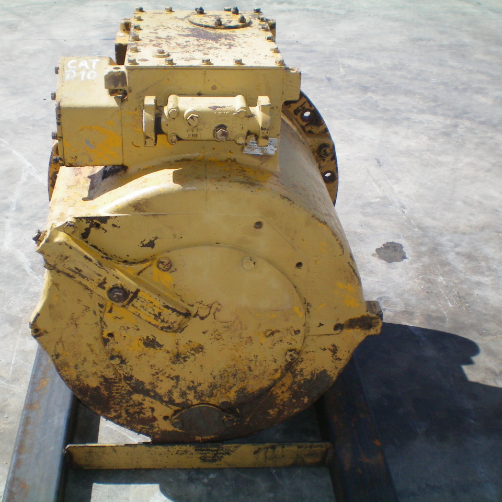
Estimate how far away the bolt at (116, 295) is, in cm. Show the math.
Opposite edges: (106, 294), (129, 294)
True size ≈ 4.9 cm
Size in the image = 129 - 106 = 23 px
Focal length ≈ 730 px
Distance from the camera = focal length × true size / size in the image = 730 × 4.9 / 23 = 155.5 cm
